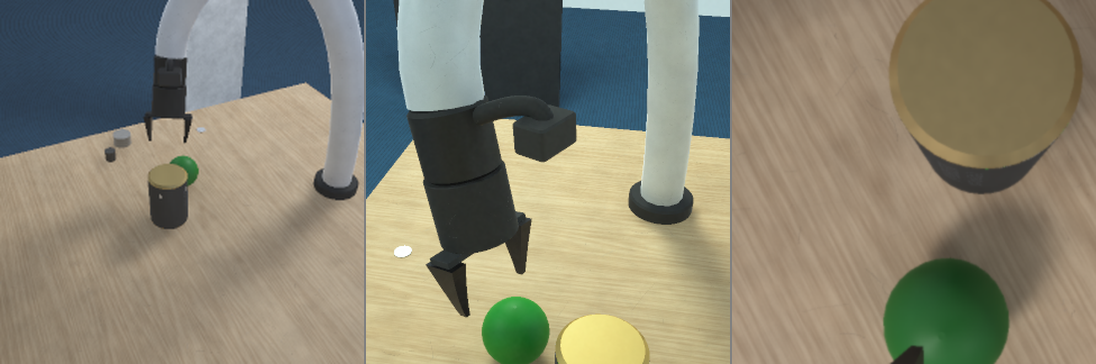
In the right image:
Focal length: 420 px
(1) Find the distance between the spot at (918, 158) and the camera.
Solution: About 26.7 cm
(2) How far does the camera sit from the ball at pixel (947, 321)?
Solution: About 18.8 cm
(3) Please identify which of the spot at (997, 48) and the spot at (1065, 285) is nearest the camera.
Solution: The spot at (997, 48)
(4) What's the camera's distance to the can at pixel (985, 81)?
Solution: About 15.4 cm
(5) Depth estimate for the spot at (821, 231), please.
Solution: About 27.1 cm
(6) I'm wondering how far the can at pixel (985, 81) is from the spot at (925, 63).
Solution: About 2.3 cm
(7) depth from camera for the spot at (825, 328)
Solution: About 26.3 cm
